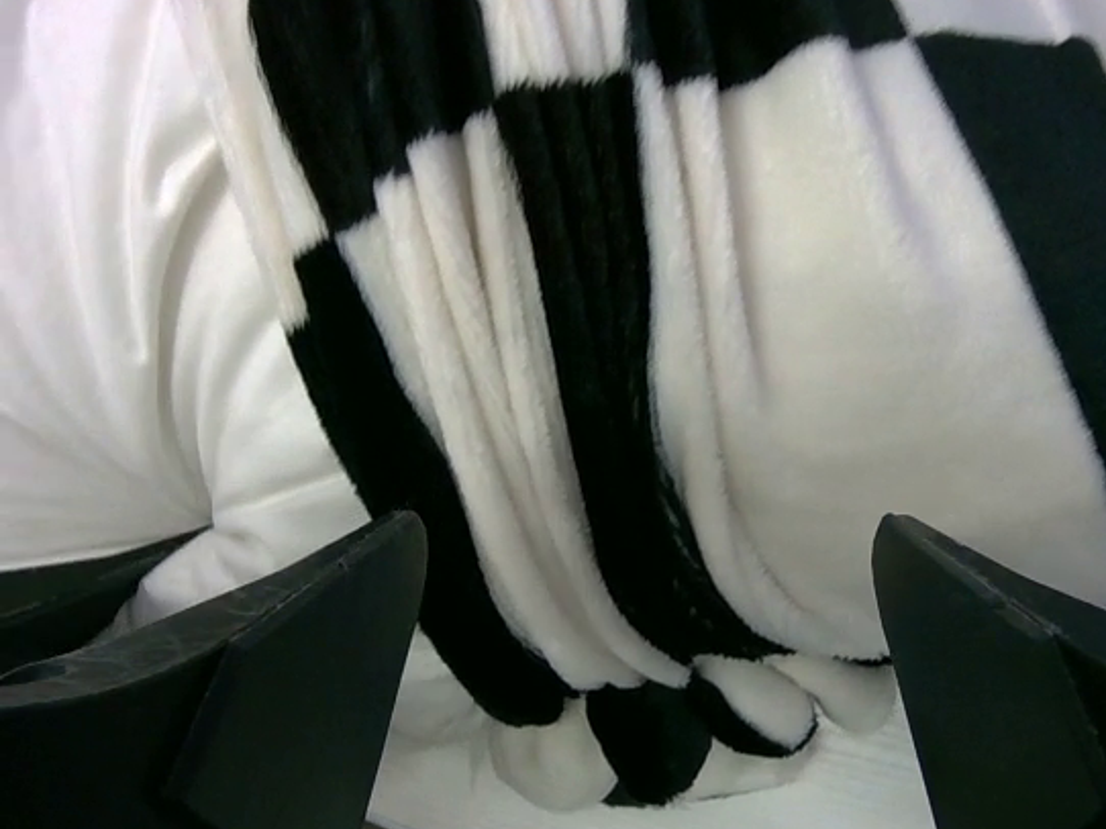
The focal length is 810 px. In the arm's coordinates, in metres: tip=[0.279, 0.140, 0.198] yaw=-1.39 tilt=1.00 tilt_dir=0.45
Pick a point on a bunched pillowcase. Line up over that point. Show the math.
Bunched pillowcase: pixel (817, 337)
Where the gripper would land: (682, 511)
Offset right in the picture: about 0.031 m
Offset up in the picture: about 0.036 m
Picture right, in the arm's axes = (cos(yaw), sin(yaw)) = (cos(-1.39), sin(-1.39)) = (0.180, -0.984)
Picture up, in the arm's axes = (-sin(yaw), cos(yaw)) = (0.984, 0.180)
Move = offset right * picture right + offset up * picture up = 0.031 * (0.180, -0.984) + 0.036 * (0.984, 0.180) = (0.041, -0.024) m
Goal = tip + move = (0.279, 0.140) + (0.041, -0.024) = (0.320, 0.116) m
Distance to move = sqrt(0.041^2 + (-0.024)^2) = 0.048 m
Lined up already (within 0.02 m)? 0.048 >= 0.02, so no
